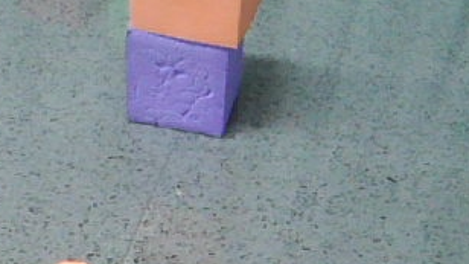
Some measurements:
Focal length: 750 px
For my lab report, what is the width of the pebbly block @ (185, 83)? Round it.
~6 centimeters.
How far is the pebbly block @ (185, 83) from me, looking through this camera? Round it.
~42 centimeters.
